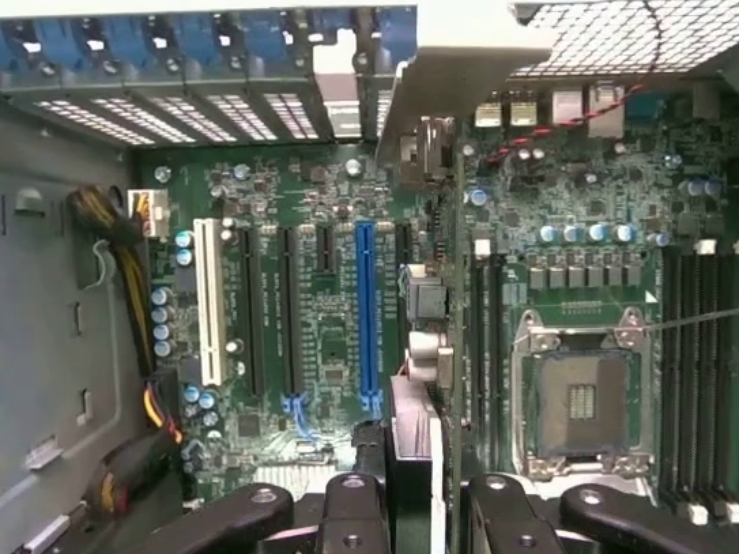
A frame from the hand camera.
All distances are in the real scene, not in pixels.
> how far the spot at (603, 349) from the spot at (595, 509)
about 209 mm
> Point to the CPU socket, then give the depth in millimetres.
(581, 394), 288 mm
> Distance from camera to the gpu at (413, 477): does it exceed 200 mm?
no
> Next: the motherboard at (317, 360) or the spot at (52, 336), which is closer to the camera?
the spot at (52, 336)
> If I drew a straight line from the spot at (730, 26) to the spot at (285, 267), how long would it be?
about 212 mm
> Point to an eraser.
eraser not found
